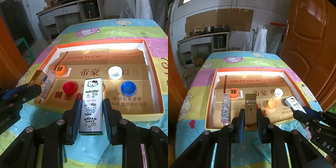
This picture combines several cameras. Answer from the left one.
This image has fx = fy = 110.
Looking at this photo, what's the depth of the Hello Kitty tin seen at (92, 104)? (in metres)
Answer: about 0.120 metres
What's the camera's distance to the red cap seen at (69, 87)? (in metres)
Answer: about 0.229 metres
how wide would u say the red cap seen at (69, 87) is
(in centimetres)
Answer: about 3.1 centimetres
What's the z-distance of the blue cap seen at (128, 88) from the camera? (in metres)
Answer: about 0.195 metres
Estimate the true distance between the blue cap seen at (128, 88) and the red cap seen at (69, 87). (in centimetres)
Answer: about 12.5 centimetres
